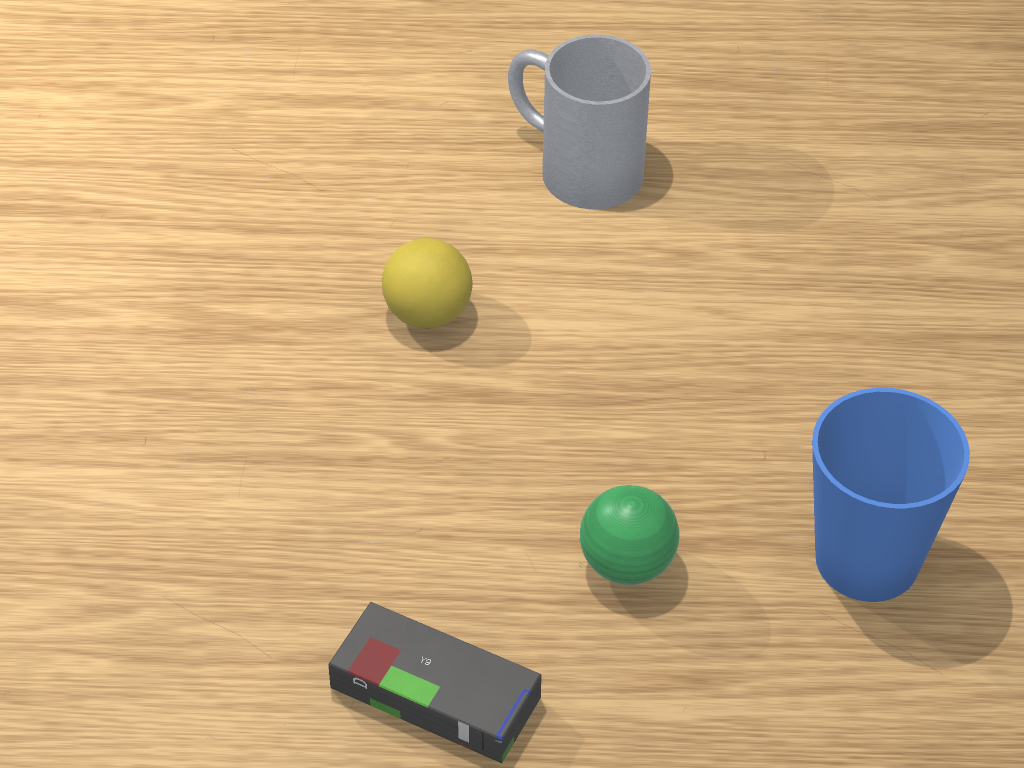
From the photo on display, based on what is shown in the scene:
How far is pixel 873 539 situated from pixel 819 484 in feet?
0.137

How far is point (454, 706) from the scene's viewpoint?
1217 millimetres

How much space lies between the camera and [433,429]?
1.377 m

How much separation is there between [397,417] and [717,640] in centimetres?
24.7

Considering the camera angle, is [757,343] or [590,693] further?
[757,343]

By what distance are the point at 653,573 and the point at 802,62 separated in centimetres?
48.5

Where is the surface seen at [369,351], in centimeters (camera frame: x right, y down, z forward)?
(-8.9, -2.0, 141.9)

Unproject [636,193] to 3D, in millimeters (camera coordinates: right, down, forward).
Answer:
(83, -127, 1514)

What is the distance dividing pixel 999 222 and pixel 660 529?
0.383 m

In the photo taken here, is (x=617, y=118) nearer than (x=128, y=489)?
No

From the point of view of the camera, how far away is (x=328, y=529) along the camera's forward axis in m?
1.326

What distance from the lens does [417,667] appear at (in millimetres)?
1233

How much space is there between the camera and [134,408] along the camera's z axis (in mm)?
1387

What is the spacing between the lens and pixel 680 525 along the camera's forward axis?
4.364 feet

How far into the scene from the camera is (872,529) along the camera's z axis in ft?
4.037

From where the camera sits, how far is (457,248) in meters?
1.479

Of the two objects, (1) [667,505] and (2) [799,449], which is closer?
(1) [667,505]

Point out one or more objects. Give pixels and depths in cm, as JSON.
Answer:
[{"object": "ball", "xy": [629, 535], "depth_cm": 126.1}, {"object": "mug", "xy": [585, 131], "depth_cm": 145.3}]
